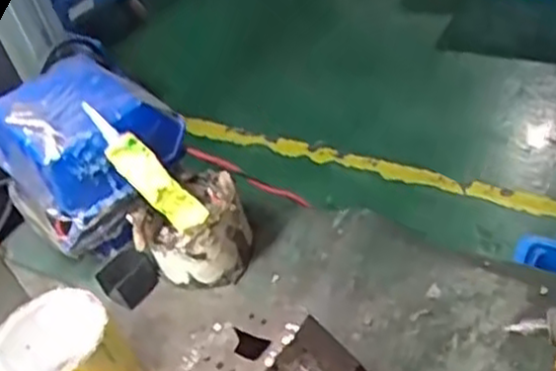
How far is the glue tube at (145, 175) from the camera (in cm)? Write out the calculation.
Opposite edges: (82, 102), (203, 224)
Physical size ≈ 13.8 cm
Size in pixels = sqrt((203 - 82)^2 + (224 - 102)^2) = 172 px
Focal length ≈ 750 px
Depth = focal length * physical size / size in pixels = 750 * 13.8 / 172 = 60.2 cm
